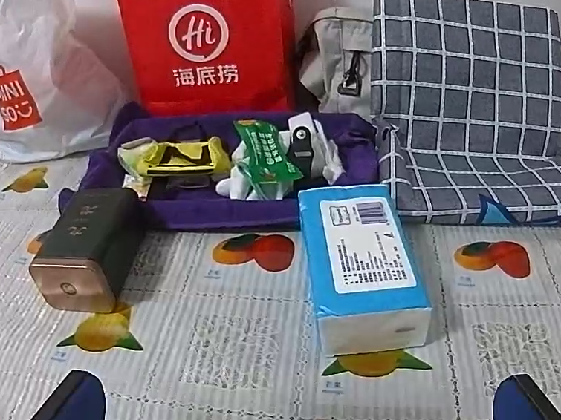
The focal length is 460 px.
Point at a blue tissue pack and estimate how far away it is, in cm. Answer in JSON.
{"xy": [371, 303], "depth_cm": 33.7}
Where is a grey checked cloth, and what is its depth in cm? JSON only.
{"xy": [466, 79], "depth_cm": 52.9}
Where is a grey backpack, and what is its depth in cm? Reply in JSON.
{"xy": [337, 38], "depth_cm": 58.1}
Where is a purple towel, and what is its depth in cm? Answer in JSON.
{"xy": [185, 210], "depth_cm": 47.6}
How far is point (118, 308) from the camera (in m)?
0.42
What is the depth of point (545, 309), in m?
0.39
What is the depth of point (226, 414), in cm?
33.1
